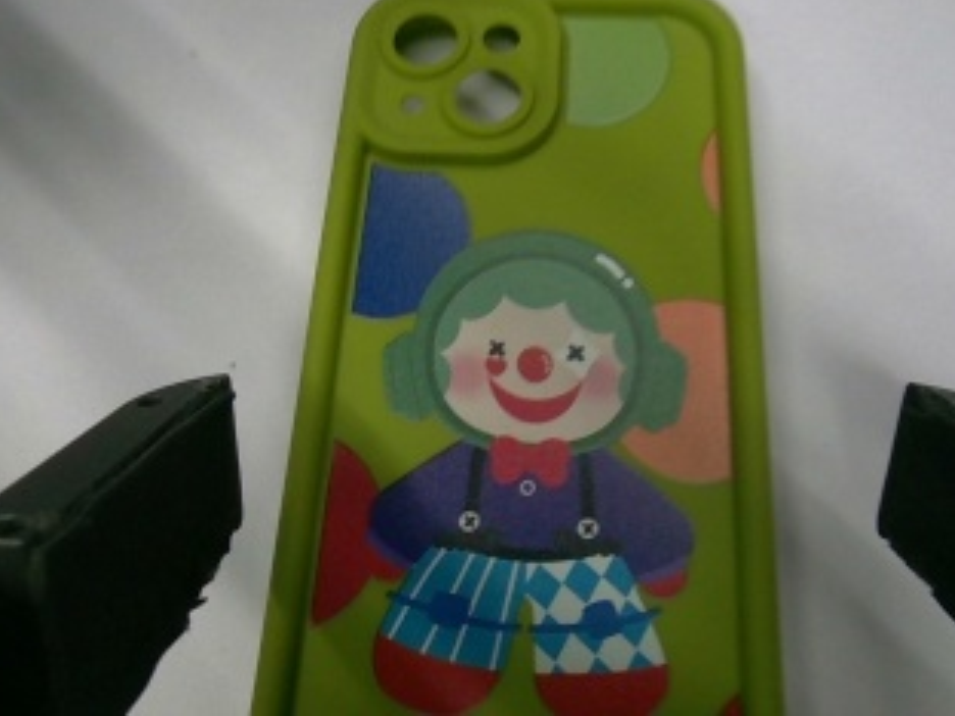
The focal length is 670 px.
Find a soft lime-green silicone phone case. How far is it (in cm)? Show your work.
Location: (521, 570)
Edge pixels: (307, 350), (760, 350)
Span in pixels = 760 - 307 = 453 px
Actual span ≈ 7.4 cm
Depth = focal length · actual span / span in pixels = 670 · 7.4 / 453 = 10.9 cm
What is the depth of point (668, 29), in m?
0.128
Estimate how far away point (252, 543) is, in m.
0.114
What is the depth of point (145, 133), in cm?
14.1
